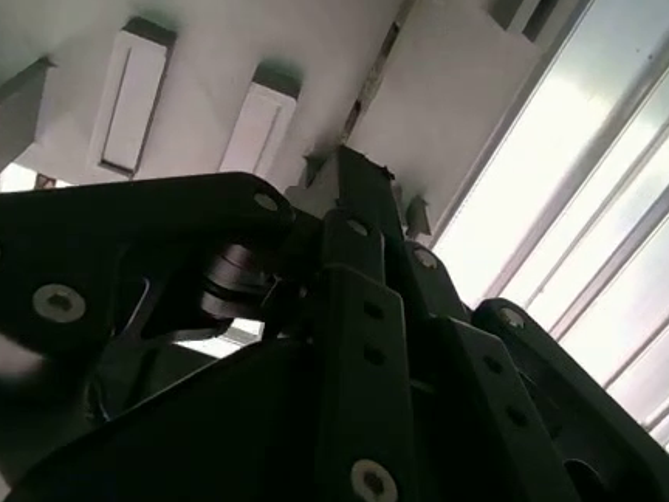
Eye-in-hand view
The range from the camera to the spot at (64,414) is 7.3 cm.
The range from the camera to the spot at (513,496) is 7.3 cm.
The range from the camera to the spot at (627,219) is 26.0 cm.
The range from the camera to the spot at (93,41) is 21.1 cm.
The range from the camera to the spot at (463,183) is 25.0 cm.
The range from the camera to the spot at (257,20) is 20.8 cm.
